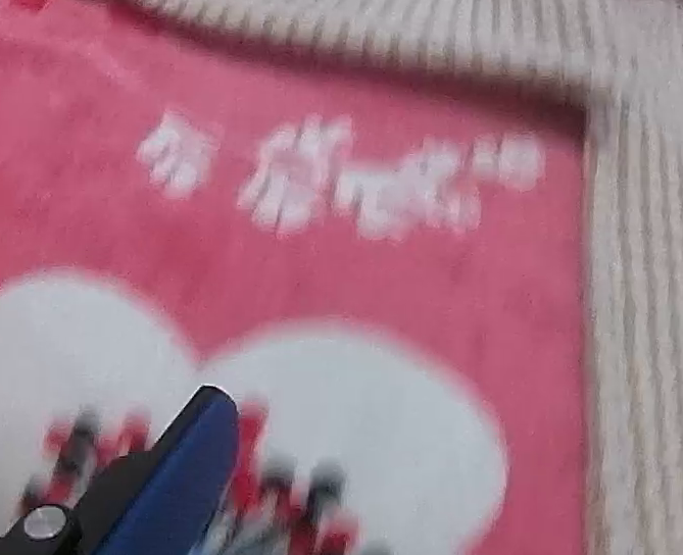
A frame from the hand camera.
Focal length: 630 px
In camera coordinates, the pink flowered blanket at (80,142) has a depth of 26.5 centimetres.
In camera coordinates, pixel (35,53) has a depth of 30.1 centimetres.
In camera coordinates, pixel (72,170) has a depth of 25.5 centimetres.
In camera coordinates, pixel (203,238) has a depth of 24.1 centimetres.
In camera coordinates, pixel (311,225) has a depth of 24.9 centimetres.
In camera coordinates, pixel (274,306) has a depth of 22.6 centimetres.
